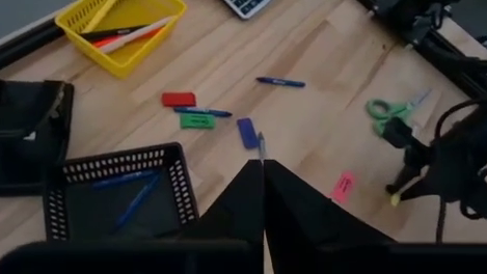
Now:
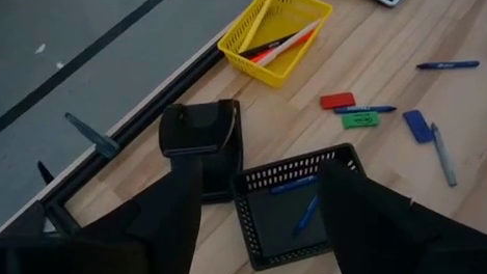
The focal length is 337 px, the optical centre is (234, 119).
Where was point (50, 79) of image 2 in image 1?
out of view
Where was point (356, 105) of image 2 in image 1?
[196, 106]
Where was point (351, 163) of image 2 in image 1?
[178, 162]
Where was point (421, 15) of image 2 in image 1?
[267, 33]
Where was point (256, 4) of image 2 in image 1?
out of view
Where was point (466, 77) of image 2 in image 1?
[293, 95]
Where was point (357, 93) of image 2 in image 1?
[199, 95]
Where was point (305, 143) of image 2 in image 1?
[140, 138]
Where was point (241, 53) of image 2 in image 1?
[84, 34]
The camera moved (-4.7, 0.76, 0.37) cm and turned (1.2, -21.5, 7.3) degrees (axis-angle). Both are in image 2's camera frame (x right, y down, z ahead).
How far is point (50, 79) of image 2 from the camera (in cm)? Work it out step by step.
In image 1: out of view, so can't triangulate
Depth by eye ≈ 160.3 cm
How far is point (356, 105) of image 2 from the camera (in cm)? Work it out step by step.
In image 1: (196, 106)
Lens distortion: small
Corrected for the turn = (196, 106) rotated by (-1.2, 21.5, -7.3) degrees = (323, 110)
Shift in x = 323 - 356 = -33 px
Pixels from centre = 323 - 234 = 89 px
Depth = (focal length × move right - pixels from centre × move ahead) / shift = (337 × (-4.7) - 89 × 0.37) / (-33) = (-1583.9 - 32.93) / (-33) = -1616.83 / (-33) = 49.0 cm
